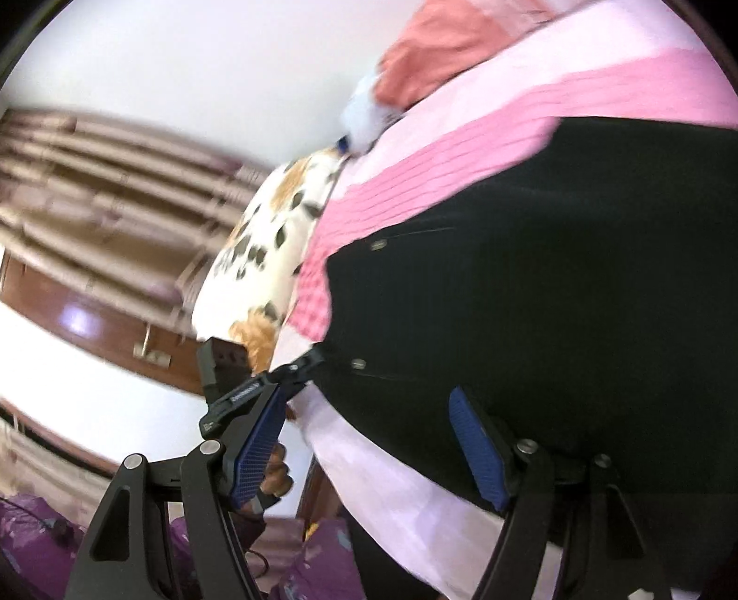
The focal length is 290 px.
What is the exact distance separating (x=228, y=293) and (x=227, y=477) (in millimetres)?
711

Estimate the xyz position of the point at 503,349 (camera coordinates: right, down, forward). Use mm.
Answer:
(71, 25, 139)

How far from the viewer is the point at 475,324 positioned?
0.160 metres

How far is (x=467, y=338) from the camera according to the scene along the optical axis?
0.163m

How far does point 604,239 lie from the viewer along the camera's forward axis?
99 mm

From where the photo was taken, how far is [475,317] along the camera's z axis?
0.530 feet

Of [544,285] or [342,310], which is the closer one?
[544,285]

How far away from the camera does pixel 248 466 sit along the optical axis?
6.9 cm

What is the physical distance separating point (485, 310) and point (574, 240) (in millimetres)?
65

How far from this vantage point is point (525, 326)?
13.1 centimetres

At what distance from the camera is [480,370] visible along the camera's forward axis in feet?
0.484

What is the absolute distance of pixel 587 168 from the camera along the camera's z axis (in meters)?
0.112

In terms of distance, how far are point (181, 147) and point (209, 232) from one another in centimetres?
39.2

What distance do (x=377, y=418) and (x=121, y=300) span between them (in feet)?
3.700

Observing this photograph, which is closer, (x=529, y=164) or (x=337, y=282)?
(x=529, y=164)

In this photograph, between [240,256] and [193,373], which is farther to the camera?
[193,373]

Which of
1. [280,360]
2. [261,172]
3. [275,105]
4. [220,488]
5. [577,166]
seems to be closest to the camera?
[220,488]

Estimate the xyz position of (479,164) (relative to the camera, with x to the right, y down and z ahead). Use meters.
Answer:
(0.098, -0.121, 0.222)

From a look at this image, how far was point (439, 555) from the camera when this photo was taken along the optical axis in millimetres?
113

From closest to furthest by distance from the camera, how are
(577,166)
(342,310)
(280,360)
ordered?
(577,166), (342,310), (280,360)

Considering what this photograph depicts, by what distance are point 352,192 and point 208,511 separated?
1.756 ft

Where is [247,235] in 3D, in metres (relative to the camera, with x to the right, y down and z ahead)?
(-0.333, -0.180, 0.728)

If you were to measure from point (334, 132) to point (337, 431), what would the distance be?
0.804 metres
